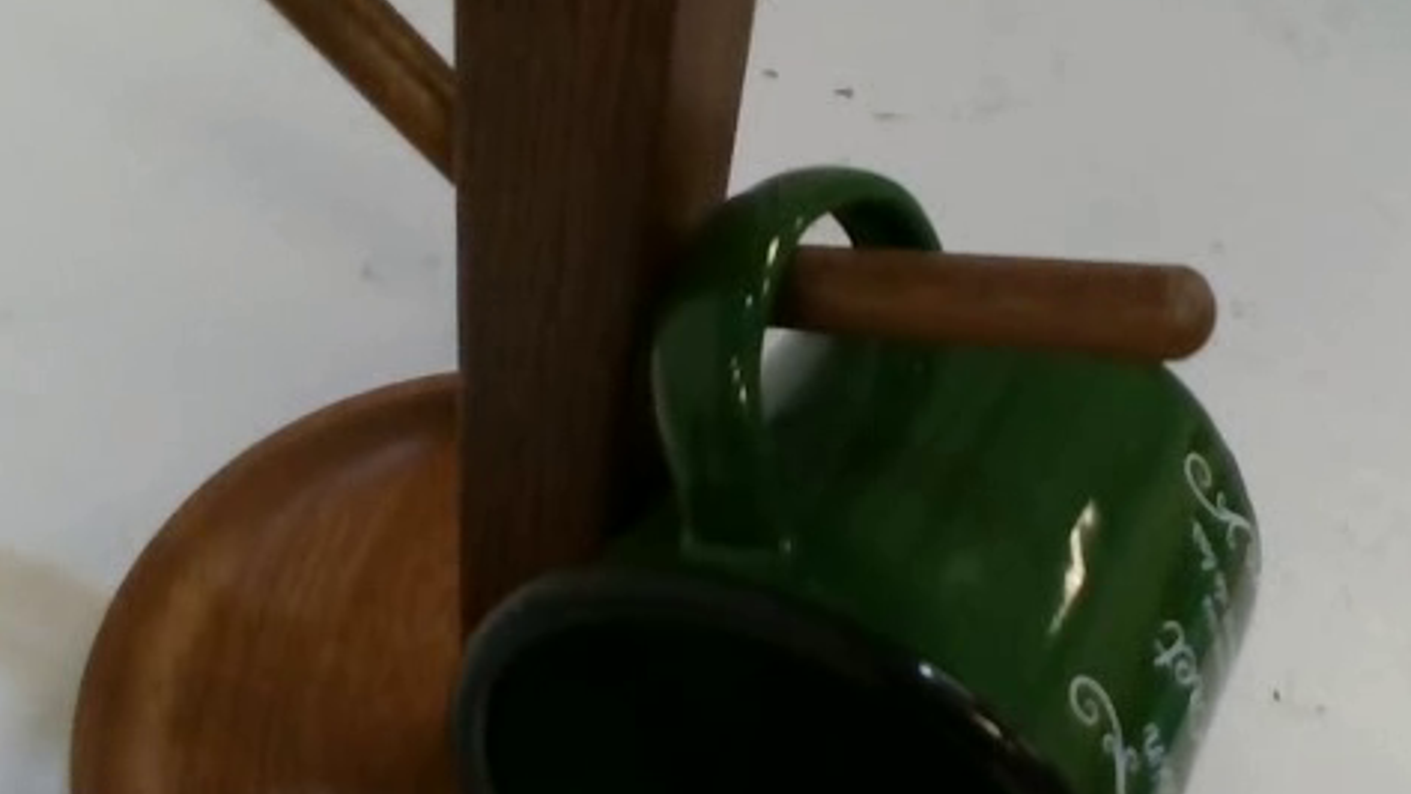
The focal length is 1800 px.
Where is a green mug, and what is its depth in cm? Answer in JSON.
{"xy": [899, 670], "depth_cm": 18.7}
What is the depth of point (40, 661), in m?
0.32
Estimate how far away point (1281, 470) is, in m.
0.40
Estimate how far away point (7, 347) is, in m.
0.35
